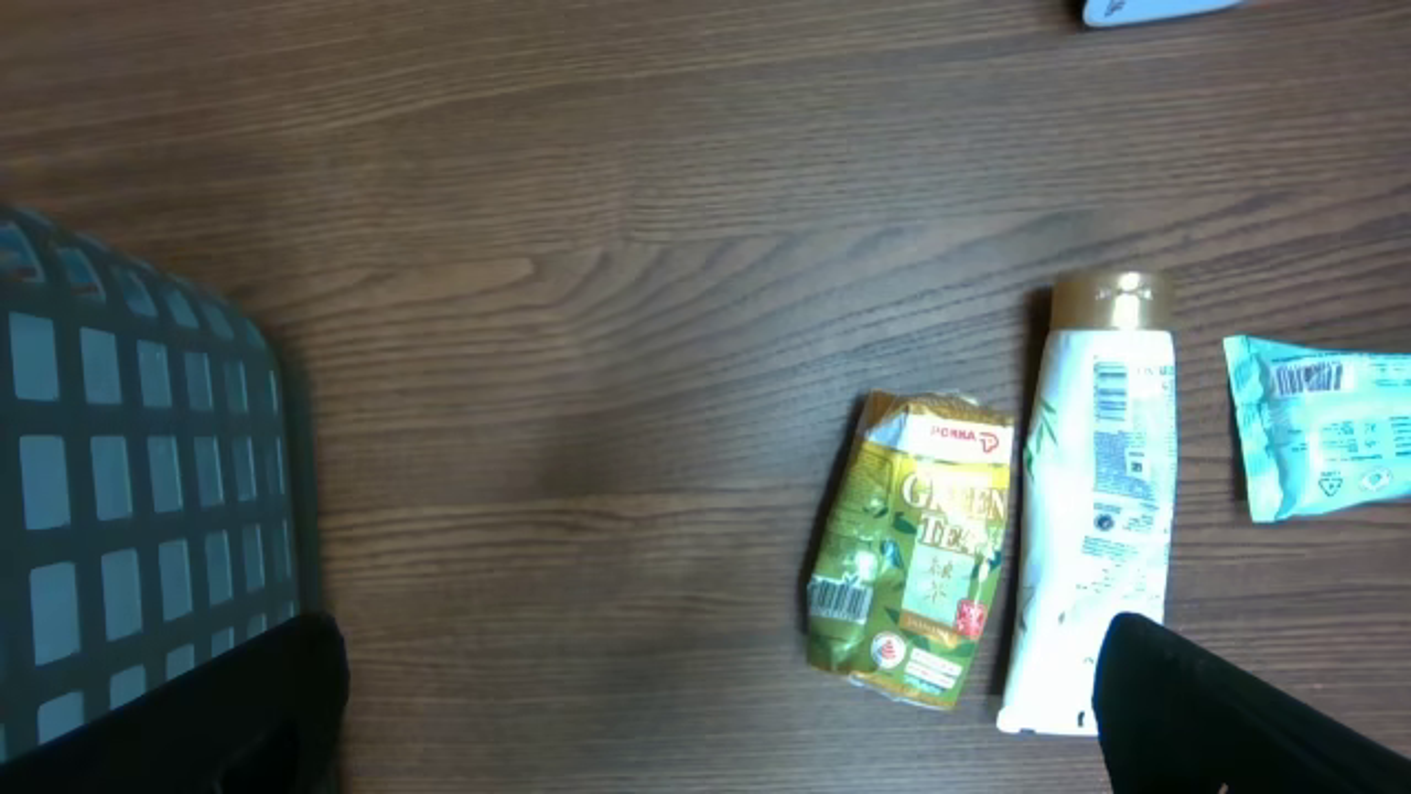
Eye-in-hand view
Query: Find the depth of the green packet at (905, 581).
a) 60.7 cm
b) 31.0 cm
Result: b
Query: For my lab report, what is the width of the green packet at (905, 581)?
a) 16.0 cm
b) 7.3 cm
c) 3.3 cm
Result: b
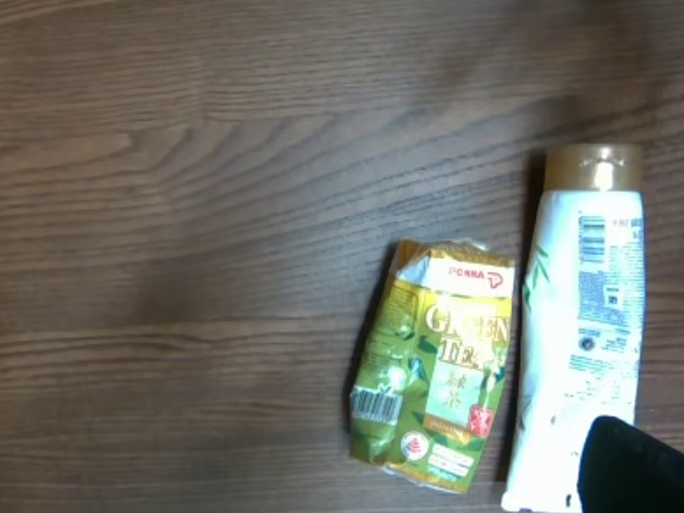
Query: Find the depth of the green packet.
a) 50.5 cm
b) 31.0 cm
c) 19.1 cm
Result: b
